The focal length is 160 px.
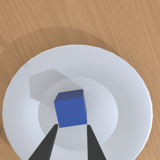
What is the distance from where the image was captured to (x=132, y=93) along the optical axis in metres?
0.22

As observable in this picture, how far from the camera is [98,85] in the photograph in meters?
0.23

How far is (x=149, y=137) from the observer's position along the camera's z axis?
0.25 metres

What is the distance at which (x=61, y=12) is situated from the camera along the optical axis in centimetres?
21.4

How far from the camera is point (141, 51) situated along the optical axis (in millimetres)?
222

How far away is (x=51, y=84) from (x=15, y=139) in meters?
0.10

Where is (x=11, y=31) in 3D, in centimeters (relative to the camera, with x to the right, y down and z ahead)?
(-9.5, -6.7, 22.2)

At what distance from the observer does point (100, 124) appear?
0.24 meters

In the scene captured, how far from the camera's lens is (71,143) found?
0.25 m

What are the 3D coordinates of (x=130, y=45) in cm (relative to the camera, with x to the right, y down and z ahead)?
(7.1, -4.9, 22.1)

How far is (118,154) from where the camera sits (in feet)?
0.81

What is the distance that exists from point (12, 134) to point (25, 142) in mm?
22

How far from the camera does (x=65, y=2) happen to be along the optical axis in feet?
0.69

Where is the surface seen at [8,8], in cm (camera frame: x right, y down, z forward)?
(-9.6, -9.6, 21.5)
